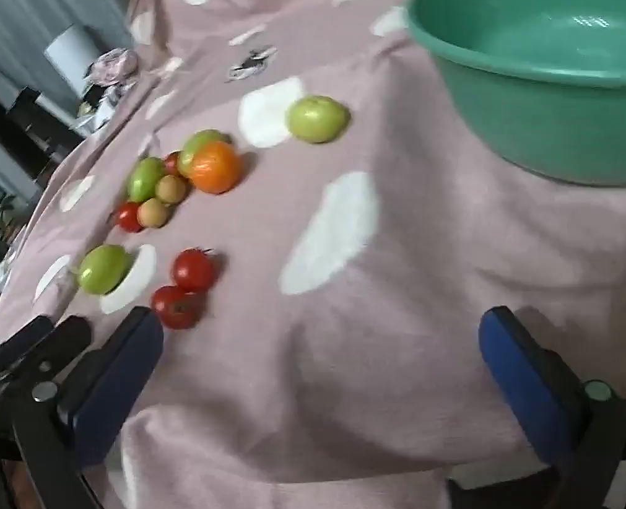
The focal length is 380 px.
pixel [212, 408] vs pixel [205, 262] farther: pixel [205, 262]
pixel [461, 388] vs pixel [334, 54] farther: pixel [334, 54]
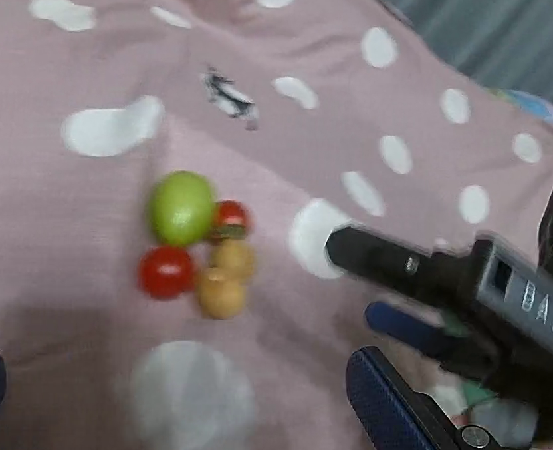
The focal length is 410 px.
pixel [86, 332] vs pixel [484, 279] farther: pixel [86, 332]
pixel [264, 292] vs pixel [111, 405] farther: pixel [264, 292]
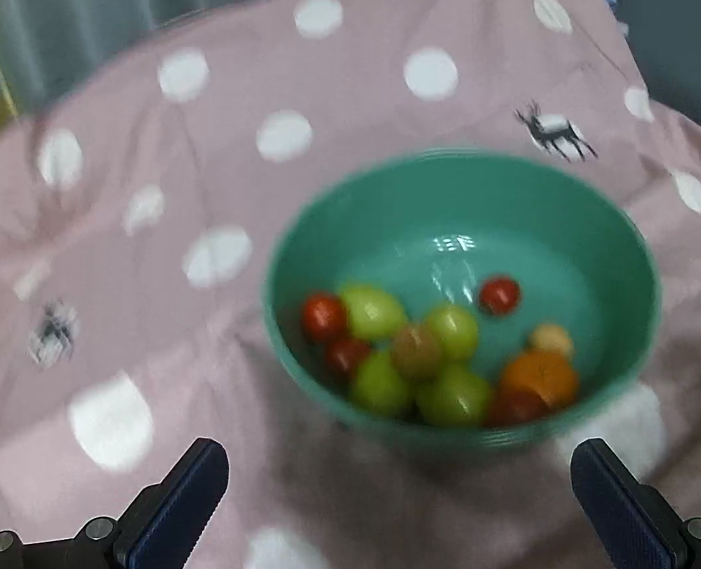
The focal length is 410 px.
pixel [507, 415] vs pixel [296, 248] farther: pixel [296, 248]
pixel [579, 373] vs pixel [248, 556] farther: pixel [579, 373]
